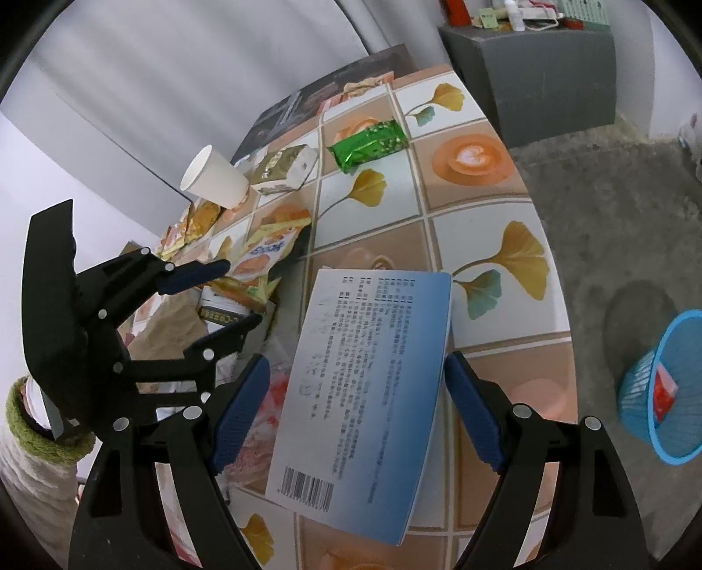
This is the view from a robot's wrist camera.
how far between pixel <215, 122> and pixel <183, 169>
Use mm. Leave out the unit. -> 275
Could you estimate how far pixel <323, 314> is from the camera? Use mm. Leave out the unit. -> 135
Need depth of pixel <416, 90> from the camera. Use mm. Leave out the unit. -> 221
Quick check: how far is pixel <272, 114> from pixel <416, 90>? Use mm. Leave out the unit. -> 503
